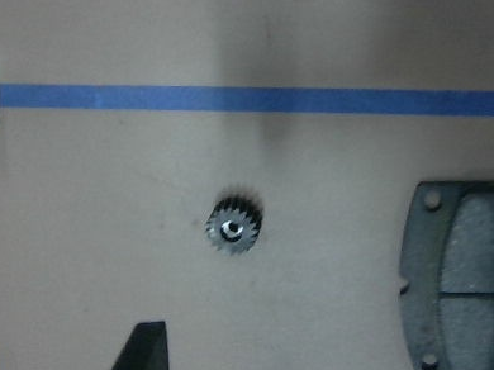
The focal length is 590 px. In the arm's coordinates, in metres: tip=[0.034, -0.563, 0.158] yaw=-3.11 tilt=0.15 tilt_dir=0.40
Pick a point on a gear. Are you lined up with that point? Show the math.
Gear: pixel (234, 221)
Where the gripper would land: (356, 218)
Error right in the image: about -0.052 m
Error up in the image: about -0.002 m
Image right, in the arm's axes = (cos(yaw), sin(yaw)) = (cos(-3.11), sin(-3.11)) = (-1.000, -0.032)
Image up, in the arm's axes = (-sin(yaw), cos(yaw)) = (0.032, -1.000)
Move = error right * image right + error up * image up = -0.052 * (-1.000, -0.032) + (-0.002) * (0.032, -1.000) = (0.052, 0.004) m
New position = tip + move = (0.034, -0.563) + (0.052, 0.004) = (0.086, -0.559) m
Length of the move = sqrt(0.052^2 + 0.004^2) = 0.052 m
Lined up (within 0.02 m)? 0.052 >= 0.02, so no
